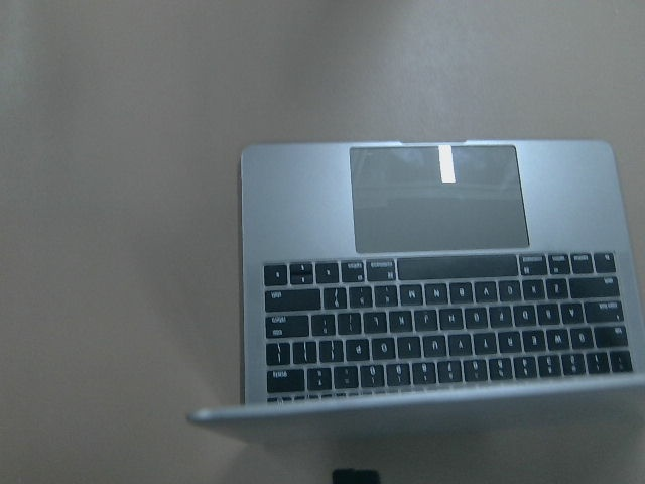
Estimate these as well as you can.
Checking: how far is the surface at column 297, row 63 from my camera right now?
The camera sees the surface at column 297, row 63 at a depth of 39.2 cm.
Checking: how far is the surface at column 479, row 328 from my camera right now?
The camera sees the surface at column 479, row 328 at a depth of 34.9 cm.
Checking: how far is the surface at column 315, row 325 from my camera right now?
The camera sees the surface at column 315, row 325 at a depth of 34.0 cm.
Checking: how far is the surface at column 388, row 19 from my camera right now?
The camera sees the surface at column 388, row 19 at a depth of 40.6 cm.
Checking: how far is the surface at column 341, row 64 from my camera right now?
The camera sees the surface at column 341, row 64 at a depth of 39.5 cm.
